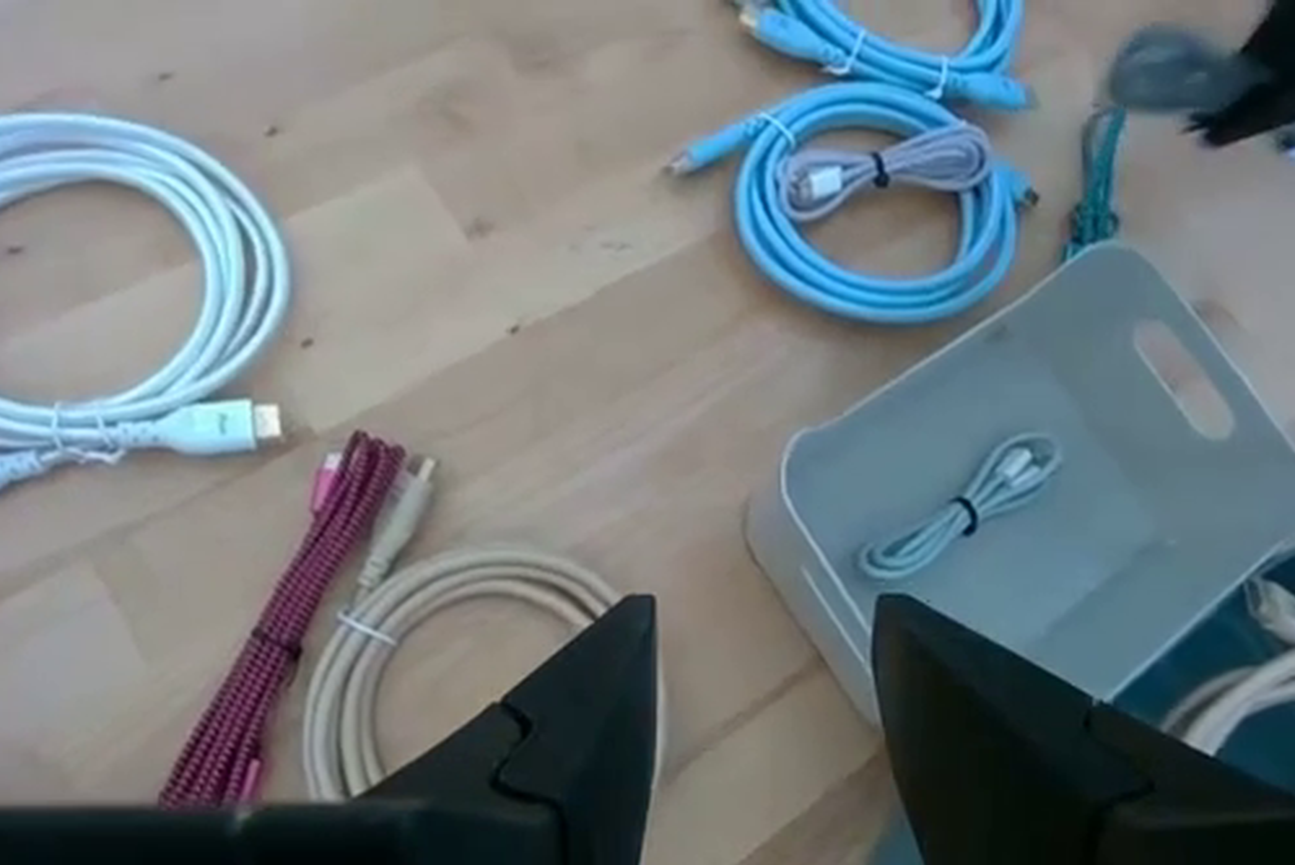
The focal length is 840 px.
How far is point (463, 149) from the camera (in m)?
0.387
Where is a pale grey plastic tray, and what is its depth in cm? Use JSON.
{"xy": [1088, 575], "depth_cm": 38.9}
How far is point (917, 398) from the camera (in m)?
0.394
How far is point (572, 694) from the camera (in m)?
0.076
